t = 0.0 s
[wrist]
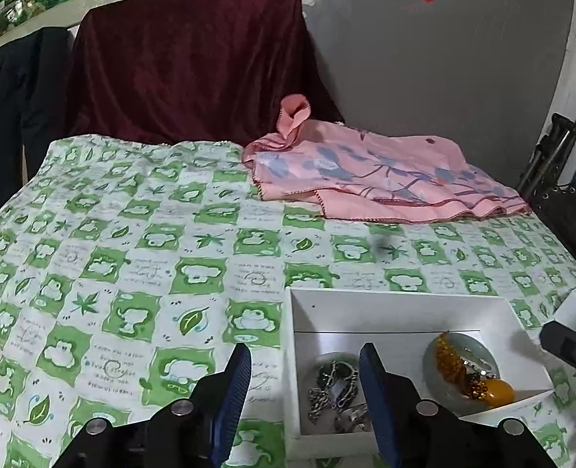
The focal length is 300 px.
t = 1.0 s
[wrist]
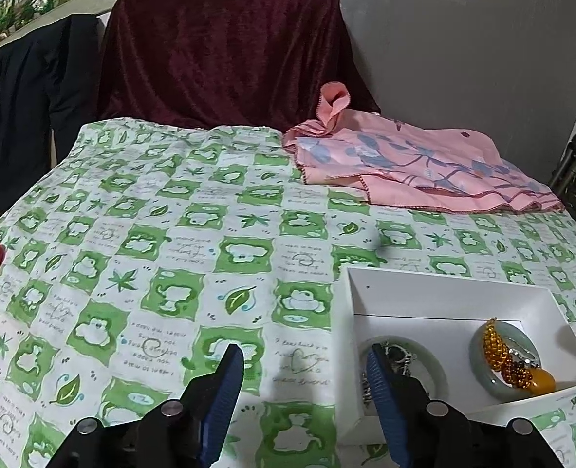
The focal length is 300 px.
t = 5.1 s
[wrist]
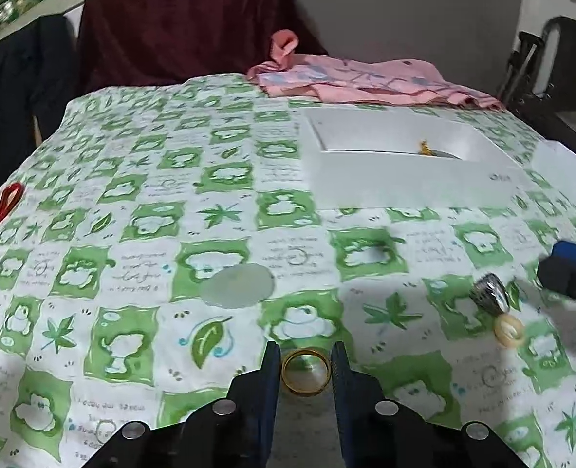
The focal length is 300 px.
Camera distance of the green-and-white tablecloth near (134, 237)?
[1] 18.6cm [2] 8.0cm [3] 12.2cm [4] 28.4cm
[1] 18.6cm
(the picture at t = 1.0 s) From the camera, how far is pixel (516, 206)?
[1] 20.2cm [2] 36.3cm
[2] 36.3cm
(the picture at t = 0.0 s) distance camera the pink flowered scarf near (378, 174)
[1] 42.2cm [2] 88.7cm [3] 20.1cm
[1] 42.2cm
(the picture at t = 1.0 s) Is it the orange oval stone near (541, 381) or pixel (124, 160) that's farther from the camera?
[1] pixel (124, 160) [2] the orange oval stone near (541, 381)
[1] pixel (124, 160)
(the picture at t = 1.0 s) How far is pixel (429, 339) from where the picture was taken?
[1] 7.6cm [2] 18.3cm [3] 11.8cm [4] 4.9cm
[2] 18.3cm
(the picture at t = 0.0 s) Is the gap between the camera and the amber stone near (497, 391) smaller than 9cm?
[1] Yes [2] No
[2] No
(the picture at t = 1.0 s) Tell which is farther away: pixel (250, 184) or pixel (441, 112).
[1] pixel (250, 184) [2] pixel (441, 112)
[2] pixel (441, 112)
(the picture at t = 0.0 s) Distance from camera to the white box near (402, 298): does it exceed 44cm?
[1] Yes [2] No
[2] No
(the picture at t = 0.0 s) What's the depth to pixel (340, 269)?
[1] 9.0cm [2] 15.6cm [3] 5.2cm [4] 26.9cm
[4] 26.9cm
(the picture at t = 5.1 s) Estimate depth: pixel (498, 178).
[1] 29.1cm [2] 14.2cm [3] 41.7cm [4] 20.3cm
[4] 20.3cm
